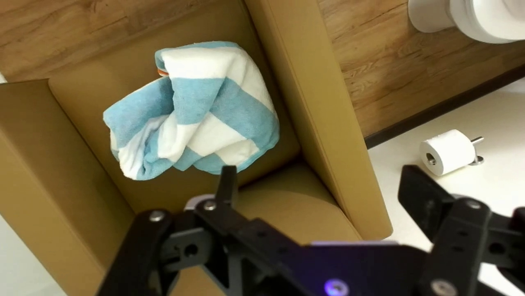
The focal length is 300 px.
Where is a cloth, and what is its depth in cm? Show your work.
Location: (205, 107)
Edge pixels: (107, 126), (271, 98)
Apparent size = sqrt((271 - 107)^2 + (126 - 98)^2) = 166 px
True size: about 38.9 cm
Distance = focal length * true size / apparent size = 300 * 38.9 / 166 = 70.3 cm
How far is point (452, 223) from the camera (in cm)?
9.8
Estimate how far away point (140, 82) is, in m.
0.79
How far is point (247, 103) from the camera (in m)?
0.75
